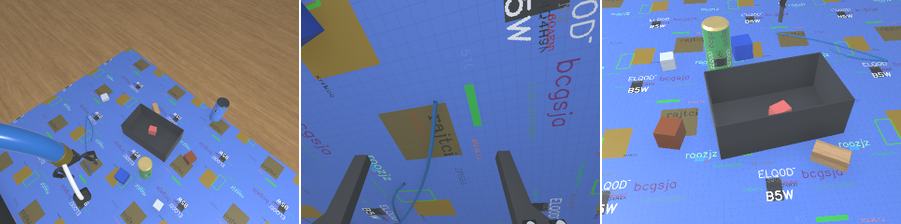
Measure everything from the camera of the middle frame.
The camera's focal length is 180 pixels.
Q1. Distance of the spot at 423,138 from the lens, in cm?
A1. 19.2 centimetres

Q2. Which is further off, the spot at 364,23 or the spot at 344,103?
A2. the spot at 344,103

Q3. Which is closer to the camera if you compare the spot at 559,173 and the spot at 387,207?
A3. the spot at 559,173

